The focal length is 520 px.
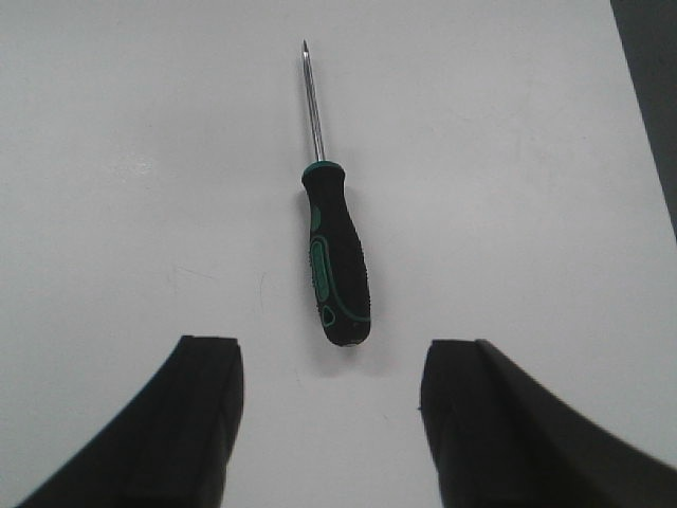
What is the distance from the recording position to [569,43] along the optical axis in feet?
1.217

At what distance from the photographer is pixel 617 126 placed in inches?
13.55

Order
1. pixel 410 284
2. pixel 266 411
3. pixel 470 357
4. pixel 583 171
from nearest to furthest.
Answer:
pixel 470 357
pixel 266 411
pixel 410 284
pixel 583 171

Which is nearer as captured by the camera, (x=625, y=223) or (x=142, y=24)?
(x=625, y=223)

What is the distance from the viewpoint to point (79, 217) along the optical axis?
12.63 inches

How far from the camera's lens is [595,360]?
28.7 centimetres

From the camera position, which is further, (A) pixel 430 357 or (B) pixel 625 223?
(B) pixel 625 223

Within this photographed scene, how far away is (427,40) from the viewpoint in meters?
0.373

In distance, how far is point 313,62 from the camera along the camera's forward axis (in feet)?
1.201

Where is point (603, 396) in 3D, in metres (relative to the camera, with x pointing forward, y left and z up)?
(0.280, -0.140, -0.086)

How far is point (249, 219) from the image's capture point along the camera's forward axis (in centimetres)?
32.0

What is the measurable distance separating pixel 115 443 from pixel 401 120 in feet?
0.984

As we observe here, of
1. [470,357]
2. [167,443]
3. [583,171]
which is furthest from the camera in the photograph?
[583,171]

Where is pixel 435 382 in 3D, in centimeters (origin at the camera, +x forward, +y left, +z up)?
(10.2, -1.9, -2.9)

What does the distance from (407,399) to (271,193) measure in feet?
0.479

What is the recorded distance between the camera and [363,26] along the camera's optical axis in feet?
1.240

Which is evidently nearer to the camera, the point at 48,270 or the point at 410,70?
the point at 48,270

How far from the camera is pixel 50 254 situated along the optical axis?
31.2 centimetres

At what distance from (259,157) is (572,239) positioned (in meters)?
0.198

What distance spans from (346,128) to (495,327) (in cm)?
15.6

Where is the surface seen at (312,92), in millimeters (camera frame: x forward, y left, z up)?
(352, 17, 95)

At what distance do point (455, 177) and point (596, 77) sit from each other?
127 mm

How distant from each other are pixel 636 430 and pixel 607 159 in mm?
162
